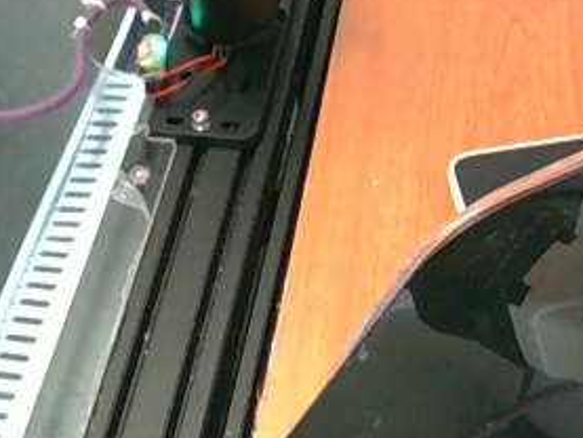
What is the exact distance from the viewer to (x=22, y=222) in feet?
1.601

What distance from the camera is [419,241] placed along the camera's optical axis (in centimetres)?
46.0

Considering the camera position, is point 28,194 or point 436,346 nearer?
point 436,346

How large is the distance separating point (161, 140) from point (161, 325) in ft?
0.422

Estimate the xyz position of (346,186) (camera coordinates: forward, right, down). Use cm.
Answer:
(48.5, 3.2, -1.9)

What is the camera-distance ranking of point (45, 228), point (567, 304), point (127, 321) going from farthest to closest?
point (45, 228), point (127, 321), point (567, 304)

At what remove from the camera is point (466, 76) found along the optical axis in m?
0.527

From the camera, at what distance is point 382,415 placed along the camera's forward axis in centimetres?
8.5

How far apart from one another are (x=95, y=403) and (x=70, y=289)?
0.235 feet

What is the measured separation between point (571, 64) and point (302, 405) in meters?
0.282

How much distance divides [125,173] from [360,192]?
0.143 meters

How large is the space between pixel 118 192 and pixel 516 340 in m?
0.429

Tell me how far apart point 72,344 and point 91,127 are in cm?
15.3

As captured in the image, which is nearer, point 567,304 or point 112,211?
point 567,304

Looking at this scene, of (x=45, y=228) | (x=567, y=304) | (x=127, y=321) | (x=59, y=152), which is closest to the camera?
(x=567, y=304)

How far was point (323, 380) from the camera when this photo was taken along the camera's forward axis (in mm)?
418

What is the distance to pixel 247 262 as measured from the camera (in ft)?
1.511

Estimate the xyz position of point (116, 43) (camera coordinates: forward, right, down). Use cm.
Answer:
(57.0, -12.0, -12.0)

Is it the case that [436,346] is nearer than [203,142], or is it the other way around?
[436,346]

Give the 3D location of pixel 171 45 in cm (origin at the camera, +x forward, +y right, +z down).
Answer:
(54.8, -7.9, -11.4)

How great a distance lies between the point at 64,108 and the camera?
53.8 cm

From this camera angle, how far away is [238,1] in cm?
50.8

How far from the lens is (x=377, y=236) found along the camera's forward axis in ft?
1.518
